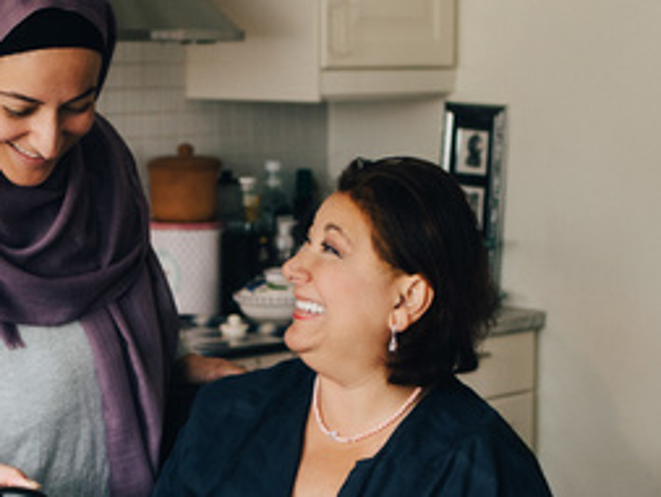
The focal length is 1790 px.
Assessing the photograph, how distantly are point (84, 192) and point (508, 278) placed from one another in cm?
181

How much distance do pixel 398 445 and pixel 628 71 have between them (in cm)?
185

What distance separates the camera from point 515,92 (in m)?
3.87

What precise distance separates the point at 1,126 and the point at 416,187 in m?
0.48

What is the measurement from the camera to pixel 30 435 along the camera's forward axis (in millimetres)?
2114

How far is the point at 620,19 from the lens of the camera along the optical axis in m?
3.67

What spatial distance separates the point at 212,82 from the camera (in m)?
3.89

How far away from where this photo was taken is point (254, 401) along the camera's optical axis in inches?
84.7

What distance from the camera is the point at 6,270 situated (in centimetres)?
207

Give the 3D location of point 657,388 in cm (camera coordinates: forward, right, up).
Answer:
(367, 67, -29)

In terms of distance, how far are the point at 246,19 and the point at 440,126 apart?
51 centimetres

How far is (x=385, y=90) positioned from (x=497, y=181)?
0.32 m

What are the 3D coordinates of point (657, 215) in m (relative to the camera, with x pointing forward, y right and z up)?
(3.64, 0.66, 0.06)

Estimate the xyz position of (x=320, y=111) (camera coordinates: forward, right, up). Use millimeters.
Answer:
(4273, -26, 324)

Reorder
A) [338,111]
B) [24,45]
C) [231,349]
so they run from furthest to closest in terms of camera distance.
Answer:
1. [338,111]
2. [231,349]
3. [24,45]

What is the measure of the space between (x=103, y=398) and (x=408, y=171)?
1.55 feet

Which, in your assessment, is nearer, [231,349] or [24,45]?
[24,45]

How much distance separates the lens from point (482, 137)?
3.92 metres

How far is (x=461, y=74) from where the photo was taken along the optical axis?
157 inches

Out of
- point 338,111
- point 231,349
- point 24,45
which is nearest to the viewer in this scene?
point 24,45

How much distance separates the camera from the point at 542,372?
387cm

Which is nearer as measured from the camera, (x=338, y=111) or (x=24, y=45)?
(x=24, y=45)
